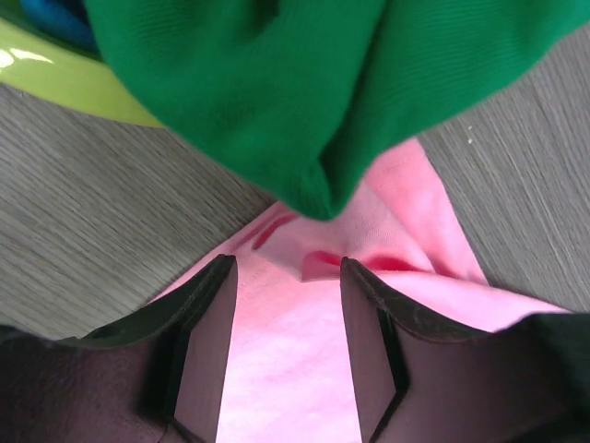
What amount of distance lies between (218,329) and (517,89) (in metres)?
0.18

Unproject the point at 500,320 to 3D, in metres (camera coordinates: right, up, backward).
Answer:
(0.125, -0.060, -0.220)

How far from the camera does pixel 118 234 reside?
0.472 ft

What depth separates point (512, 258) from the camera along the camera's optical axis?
21.1cm

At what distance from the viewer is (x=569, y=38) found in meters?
0.17

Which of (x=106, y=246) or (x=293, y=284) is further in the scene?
(x=293, y=284)

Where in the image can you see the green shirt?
(304, 92)

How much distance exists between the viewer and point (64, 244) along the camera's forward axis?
0.14m

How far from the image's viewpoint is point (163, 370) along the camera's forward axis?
0.214 feet

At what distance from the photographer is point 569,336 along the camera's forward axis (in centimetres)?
3.4

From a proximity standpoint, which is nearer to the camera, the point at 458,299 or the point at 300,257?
the point at 300,257

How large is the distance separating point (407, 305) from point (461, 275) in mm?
124

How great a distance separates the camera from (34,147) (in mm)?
126

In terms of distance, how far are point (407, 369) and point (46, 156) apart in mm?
136

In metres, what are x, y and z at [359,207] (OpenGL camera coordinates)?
(0.029, 0.007, -0.164)

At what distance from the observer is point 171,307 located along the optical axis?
91mm

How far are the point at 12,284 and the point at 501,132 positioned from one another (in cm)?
22.8

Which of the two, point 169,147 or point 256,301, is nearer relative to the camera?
point 169,147
